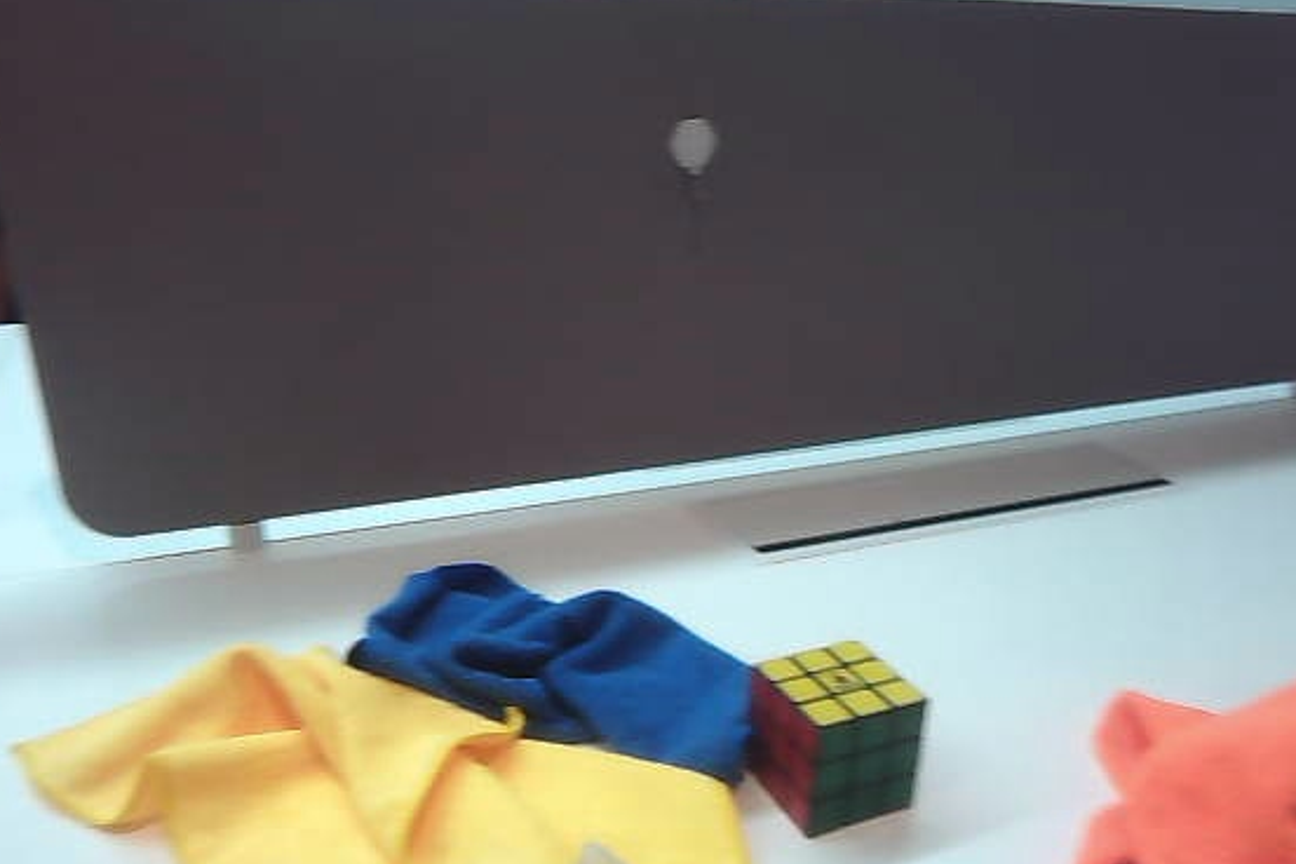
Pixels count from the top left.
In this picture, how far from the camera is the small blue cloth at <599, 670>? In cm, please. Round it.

Approximately 54cm.

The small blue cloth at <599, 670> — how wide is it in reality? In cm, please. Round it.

The small blue cloth at <599, 670>: about 7cm.

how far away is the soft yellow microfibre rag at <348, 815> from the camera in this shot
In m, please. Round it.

About 0.46m from the camera.

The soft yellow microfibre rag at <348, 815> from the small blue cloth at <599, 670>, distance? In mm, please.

About 141mm, straight-line.

